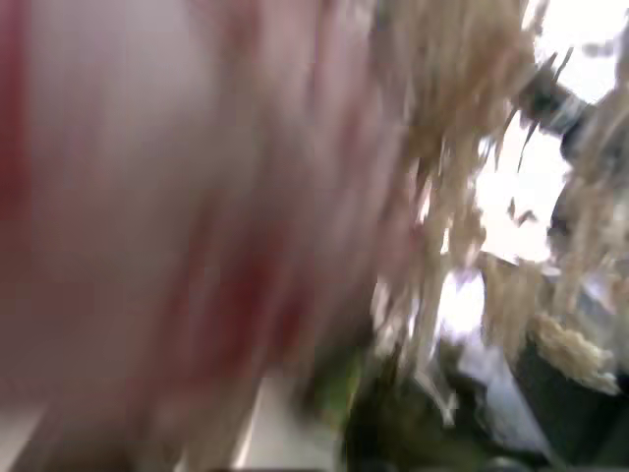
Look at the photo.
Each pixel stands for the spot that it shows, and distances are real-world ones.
1. How far would I have to move to get from point (173, 274) to point (279, 287) in a straight line?
Around 3.9 centimetres.
2. How far away from the viewer does point (35, 354) sit?
Around 10.7 centimetres.
3. Can you measure point (11, 312) to point (35, 354)?
Around 1.4 centimetres.
4. camera to point (11, 312) longer than camera to point (124, 326)? True or false?
False.
5. Say the depth of point (149, 38).
Around 12.0 centimetres.
